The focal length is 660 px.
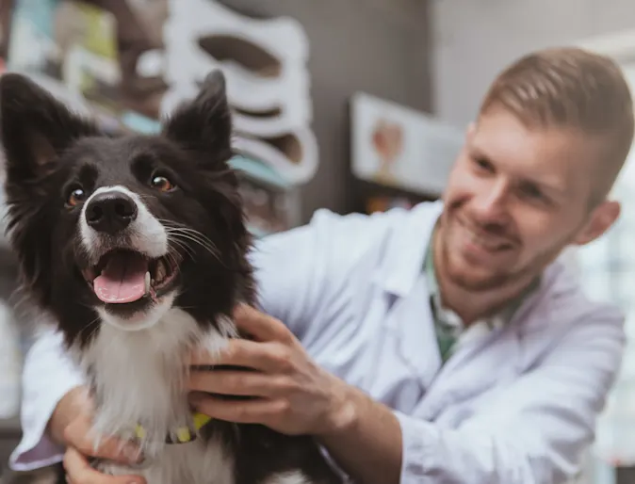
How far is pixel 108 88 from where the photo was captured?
127 centimetres

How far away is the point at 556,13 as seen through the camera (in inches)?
45.5

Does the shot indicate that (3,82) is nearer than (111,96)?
Yes

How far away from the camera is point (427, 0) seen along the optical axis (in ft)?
4.23

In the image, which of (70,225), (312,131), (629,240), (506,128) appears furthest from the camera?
(312,131)

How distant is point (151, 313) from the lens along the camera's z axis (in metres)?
0.63

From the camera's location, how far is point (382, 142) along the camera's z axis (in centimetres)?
146

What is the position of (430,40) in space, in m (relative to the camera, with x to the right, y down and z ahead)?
(0.22, -0.40, 1.30)

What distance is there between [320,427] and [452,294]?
0.36 meters

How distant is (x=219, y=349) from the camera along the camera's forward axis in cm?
70

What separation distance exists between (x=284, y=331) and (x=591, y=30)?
30.3 inches

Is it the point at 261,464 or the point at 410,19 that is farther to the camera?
the point at 410,19

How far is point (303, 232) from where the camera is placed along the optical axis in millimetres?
995

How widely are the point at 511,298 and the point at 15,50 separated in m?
0.93

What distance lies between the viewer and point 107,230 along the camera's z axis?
0.60m

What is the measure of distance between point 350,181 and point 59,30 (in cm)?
65

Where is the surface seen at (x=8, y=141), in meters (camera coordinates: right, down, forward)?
(-0.33, -0.11, 0.70)

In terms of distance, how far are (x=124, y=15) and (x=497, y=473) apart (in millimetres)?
1141

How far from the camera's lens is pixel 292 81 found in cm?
156

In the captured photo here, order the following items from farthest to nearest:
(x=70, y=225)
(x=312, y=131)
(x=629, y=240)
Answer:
(x=312, y=131)
(x=629, y=240)
(x=70, y=225)

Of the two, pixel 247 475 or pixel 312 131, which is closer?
pixel 247 475

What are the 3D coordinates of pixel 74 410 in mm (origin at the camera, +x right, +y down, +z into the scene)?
(-292, 202, 798)

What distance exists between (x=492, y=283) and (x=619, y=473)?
50cm
